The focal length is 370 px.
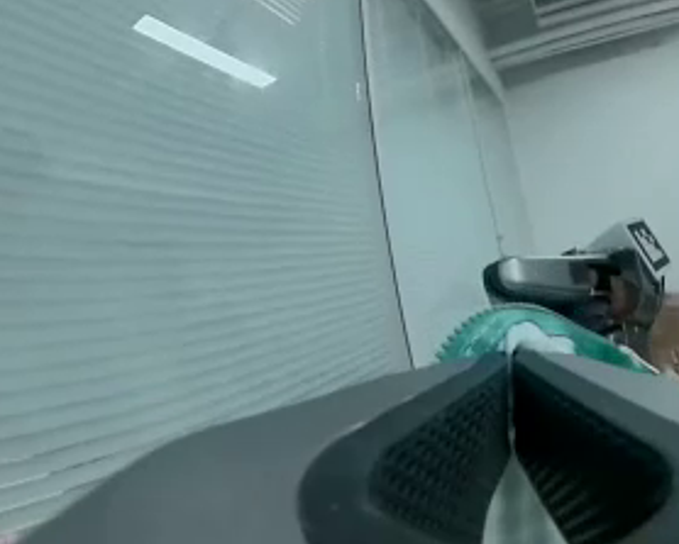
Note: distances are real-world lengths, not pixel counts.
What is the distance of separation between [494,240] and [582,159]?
5.079 feet

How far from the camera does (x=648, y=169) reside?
2.159 metres

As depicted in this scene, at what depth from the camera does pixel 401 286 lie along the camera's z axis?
3.302 feet

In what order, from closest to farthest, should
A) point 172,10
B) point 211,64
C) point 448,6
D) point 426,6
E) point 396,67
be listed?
point 172,10
point 211,64
point 396,67
point 426,6
point 448,6

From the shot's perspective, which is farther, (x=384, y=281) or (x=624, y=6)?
(x=624, y=6)

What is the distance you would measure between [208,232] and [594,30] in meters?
3.095

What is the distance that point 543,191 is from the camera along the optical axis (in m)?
2.691

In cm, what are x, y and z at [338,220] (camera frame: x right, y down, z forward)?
(-0.5, -11.3, 85.7)

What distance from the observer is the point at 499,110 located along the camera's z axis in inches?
101.84

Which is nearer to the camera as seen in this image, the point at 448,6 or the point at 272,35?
the point at 272,35

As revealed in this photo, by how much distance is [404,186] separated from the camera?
110.8 centimetres

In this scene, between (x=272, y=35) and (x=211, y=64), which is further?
(x=272, y=35)

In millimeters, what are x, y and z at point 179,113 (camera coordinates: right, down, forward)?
(-264, -228, 573)

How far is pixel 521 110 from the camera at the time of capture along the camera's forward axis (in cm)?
274.1

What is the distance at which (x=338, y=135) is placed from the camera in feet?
2.910

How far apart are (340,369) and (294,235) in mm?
284

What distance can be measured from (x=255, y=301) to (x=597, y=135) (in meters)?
3.006

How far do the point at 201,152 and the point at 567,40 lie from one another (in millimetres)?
2992

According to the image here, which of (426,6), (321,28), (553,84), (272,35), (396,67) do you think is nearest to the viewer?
(272,35)

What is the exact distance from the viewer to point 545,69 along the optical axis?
101.07 inches

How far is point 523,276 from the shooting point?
24.2 cm

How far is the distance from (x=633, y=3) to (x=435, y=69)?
208.0 centimetres

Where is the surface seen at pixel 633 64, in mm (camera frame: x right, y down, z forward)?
(2406, -1709, 2083)
